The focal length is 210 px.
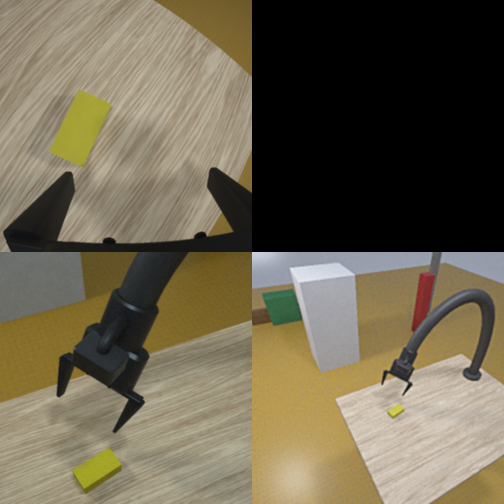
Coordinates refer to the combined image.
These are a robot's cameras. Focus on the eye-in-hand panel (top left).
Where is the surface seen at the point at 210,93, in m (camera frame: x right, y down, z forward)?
(0.105, -0.041, 0.247)

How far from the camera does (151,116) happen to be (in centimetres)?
22.7

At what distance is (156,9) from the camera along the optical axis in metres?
0.26

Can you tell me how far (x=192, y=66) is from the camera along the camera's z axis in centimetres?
24.9

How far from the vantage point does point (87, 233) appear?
19.3cm

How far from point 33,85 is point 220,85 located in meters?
0.23

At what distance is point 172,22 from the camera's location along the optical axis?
25.7cm

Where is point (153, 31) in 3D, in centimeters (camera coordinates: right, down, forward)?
(3.5, -12.0, 24.9)

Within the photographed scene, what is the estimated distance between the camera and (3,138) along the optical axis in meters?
0.19

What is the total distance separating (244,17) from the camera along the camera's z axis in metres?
1.44

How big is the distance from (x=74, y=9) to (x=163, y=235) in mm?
287

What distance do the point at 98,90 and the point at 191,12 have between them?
4.691 feet

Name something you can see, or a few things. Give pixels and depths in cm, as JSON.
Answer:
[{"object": "block", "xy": [80, 128], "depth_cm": 19.0}]

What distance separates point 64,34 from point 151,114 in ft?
0.45

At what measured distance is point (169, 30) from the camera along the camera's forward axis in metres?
0.25
